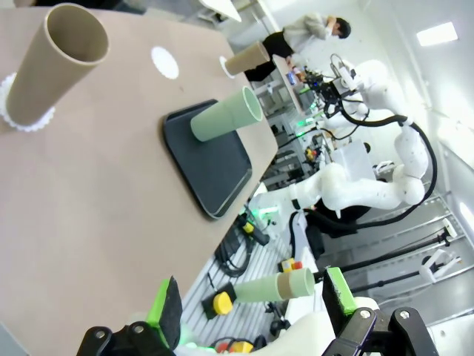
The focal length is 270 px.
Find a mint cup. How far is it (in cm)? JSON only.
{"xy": [239, 110], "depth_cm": 56.8}
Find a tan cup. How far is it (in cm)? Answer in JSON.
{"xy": [69, 44], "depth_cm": 25.5}
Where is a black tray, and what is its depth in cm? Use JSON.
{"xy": [215, 166], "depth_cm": 68.2}
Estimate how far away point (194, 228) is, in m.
0.539
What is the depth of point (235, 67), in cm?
96.0
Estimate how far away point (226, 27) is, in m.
3.541
